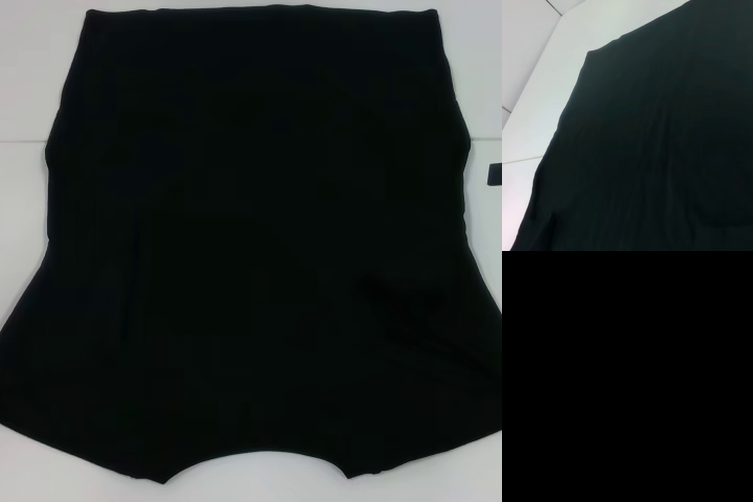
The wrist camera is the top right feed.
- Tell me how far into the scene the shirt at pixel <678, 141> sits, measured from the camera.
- About 17 inches
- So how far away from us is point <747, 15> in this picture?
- About 19 inches
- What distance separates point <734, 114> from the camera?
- About 16 inches
